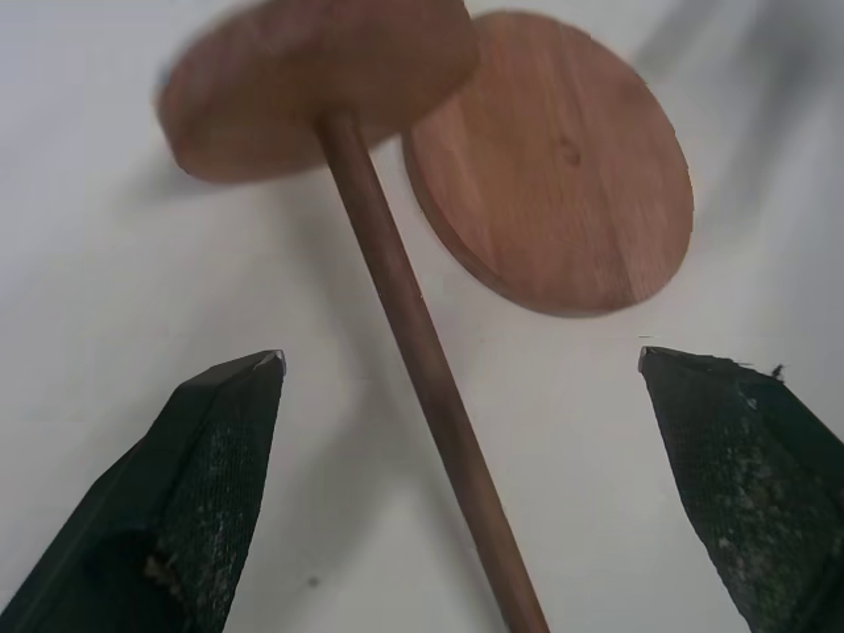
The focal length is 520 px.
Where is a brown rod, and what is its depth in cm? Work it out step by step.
Pixel: (340, 139)
Opposite edges: (413, 383), (449, 370)
Size in the image = sqrt((449 - 413)^2 + (383 - 370)^2) = 38 px
True size: about 1.1 cm
Distance from the camera = focal length * true size / size in the image = 520 * 1.1 / 38 = 15.1 cm
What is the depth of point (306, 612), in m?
0.151
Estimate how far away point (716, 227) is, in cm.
26.5
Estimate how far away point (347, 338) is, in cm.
17.6
